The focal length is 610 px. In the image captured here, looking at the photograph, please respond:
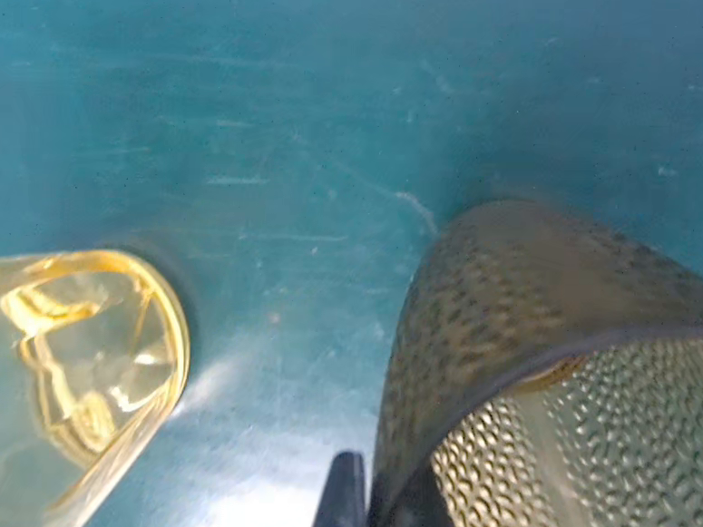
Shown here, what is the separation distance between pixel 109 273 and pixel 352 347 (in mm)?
74

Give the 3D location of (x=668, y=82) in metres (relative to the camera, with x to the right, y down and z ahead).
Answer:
(0.087, -0.047, 0.161)

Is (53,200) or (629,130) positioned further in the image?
(53,200)

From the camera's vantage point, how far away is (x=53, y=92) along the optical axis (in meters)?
0.194

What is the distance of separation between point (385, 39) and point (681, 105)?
8.4 centimetres

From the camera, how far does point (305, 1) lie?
175mm

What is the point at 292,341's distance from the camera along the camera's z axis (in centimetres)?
19.3

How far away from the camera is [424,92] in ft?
0.568

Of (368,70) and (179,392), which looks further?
(179,392)

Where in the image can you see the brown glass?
(667,481)

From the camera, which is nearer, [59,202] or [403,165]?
[403,165]

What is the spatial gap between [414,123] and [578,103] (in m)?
0.046

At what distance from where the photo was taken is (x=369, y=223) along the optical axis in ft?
0.599

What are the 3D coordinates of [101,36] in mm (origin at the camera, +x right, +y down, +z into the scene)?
(-80, -69, 188)

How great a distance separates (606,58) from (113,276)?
15.1 centimetres

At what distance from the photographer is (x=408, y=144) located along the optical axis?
0.177 metres

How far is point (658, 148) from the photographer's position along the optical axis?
16.5 cm

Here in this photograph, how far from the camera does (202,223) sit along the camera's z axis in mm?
192
